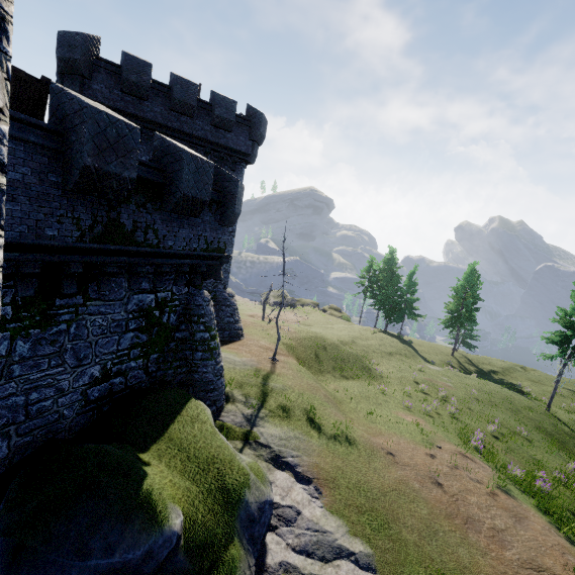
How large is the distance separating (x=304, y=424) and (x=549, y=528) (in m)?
9.16

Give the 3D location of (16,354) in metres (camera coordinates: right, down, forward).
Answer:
(-6.48, 1.60, 7.76)

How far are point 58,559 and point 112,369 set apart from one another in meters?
4.83

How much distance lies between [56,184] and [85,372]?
17.5ft

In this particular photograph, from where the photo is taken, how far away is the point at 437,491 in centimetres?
1200

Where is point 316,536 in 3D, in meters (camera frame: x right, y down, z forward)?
(0.87, 7.43, 9.60)

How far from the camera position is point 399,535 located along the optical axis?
10075mm

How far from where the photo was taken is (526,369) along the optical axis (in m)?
47.1

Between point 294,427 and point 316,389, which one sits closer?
point 294,427

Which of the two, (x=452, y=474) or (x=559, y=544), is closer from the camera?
(x=559, y=544)

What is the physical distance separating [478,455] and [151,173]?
1918 cm

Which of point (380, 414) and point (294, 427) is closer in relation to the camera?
point (294, 427)

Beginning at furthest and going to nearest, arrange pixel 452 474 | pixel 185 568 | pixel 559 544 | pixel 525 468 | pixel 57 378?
pixel 525 468
pixel 452 474
pixel 559 544
pixel 57 378
pixel 185 568

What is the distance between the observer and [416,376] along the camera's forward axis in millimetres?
27278

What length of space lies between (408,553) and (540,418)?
948 inches

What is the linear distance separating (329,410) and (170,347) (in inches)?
336

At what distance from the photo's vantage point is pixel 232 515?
836 cm

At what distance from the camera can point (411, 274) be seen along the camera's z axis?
148 feet

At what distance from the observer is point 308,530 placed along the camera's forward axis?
383 inches

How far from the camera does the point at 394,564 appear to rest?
30.3ft

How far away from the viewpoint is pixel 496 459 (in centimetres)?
1734

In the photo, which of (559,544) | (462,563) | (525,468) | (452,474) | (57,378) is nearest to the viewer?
(57,378)

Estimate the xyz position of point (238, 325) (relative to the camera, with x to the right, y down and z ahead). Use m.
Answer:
(-3.50, 2.79, 23.34)
